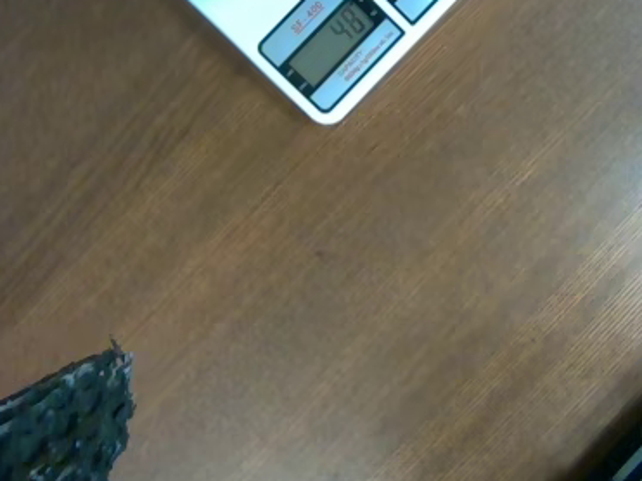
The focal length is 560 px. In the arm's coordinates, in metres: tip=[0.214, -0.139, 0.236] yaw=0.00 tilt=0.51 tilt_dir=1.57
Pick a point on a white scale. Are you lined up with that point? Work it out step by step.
White scale: at (324, 18)
Where the gripper would land: (399, 270)
Offset right in the picture ≈ -0.045 m
Offset up in the picture ≈ 0.146 m
Picture right, in the arm's axes = (cos(yaw), sin(yaw)) = (cos(0.00), sin(0.00)) = (1.000, 0.000)
Picture up, in the arm's axes = (-sin(yaw), cos(yaw)) = (0.000, 1.000)
Move = offset right * picture right + offset up * picture up = -0.045 * (1.000, 0.000) + 0.146 * (0.000, 1.000) = (-0.045, 0.146) m
New position = tip + move = (0.214, -0.139) + (-0.045, 0.146) = (0.169, 0.007) m
Distance to move = sqrt((-0.045)^2 + 0.146^2) = 0.153 m
Lined up (within 0.02 m)? 0.153 >= 0.02, so no
